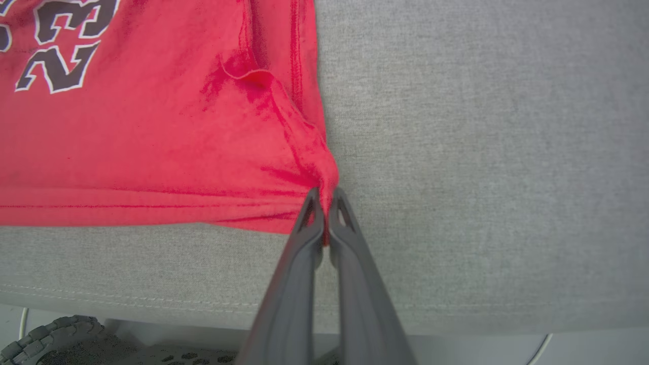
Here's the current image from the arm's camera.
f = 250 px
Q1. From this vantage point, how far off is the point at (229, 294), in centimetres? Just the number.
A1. 15.2

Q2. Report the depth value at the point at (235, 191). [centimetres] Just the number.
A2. 15.2

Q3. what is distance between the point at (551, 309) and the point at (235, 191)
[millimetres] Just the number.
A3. 196

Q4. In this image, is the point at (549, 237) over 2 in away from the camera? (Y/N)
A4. Y

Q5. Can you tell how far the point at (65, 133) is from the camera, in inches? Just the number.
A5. 6.5

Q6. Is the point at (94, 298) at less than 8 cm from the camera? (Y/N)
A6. N

